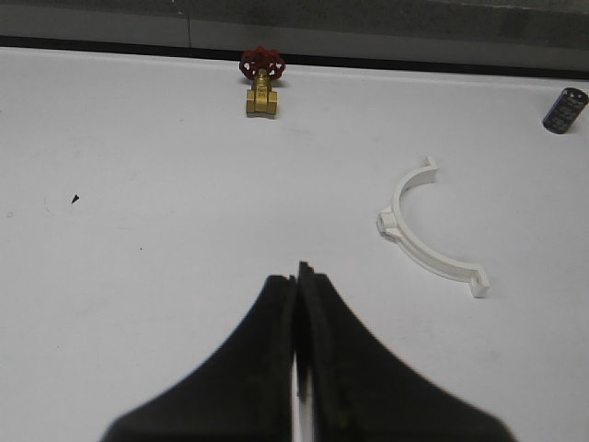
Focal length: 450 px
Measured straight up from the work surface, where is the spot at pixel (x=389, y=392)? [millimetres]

260

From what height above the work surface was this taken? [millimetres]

328

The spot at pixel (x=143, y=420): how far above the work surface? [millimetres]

264

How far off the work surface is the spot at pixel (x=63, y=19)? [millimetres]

34

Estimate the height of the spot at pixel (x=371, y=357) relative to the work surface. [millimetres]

252

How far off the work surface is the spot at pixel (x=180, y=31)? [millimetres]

30

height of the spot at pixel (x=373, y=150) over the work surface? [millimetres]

0

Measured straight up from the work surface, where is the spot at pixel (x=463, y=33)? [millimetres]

59

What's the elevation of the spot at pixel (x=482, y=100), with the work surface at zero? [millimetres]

0

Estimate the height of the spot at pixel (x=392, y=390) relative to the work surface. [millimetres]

259

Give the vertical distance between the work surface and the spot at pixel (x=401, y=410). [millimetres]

263

